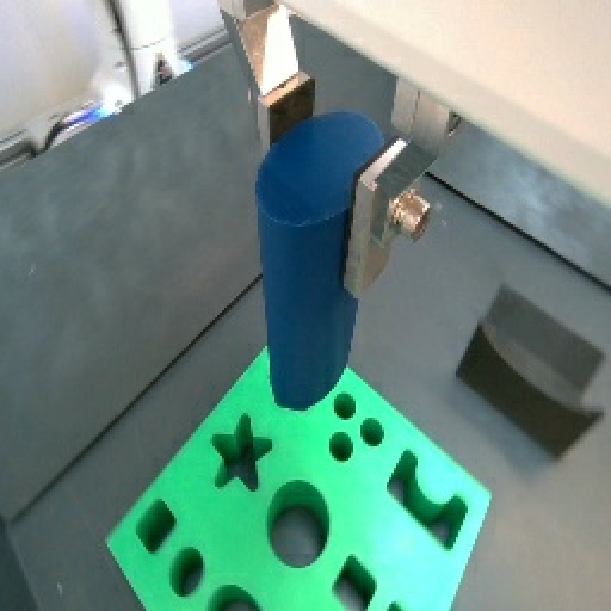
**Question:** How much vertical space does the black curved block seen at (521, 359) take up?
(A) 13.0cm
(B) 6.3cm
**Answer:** (B)

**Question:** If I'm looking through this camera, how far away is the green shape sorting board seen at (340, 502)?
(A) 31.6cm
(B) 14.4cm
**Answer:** (A)

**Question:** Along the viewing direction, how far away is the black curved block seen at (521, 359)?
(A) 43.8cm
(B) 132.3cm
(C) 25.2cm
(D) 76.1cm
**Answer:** (A)

